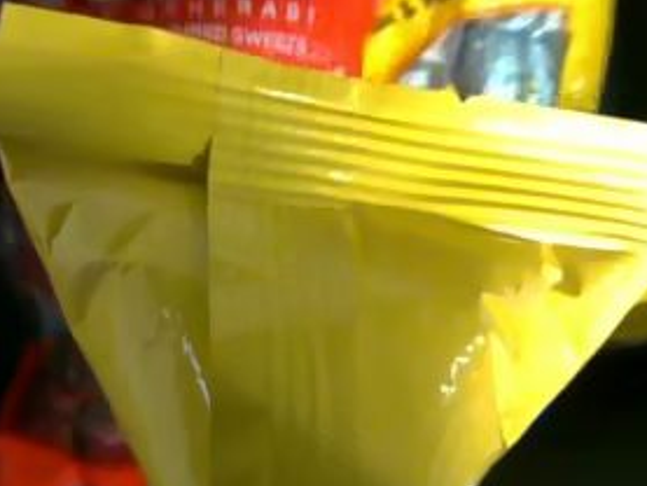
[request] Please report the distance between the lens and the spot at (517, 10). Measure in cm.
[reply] 16.2
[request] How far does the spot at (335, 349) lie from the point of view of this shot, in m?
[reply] 0.066
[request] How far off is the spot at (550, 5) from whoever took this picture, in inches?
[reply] 6.5
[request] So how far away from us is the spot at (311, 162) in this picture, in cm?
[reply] 7.2
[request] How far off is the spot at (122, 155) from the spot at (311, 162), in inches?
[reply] 0.8
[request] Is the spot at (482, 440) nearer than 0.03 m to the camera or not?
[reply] No.
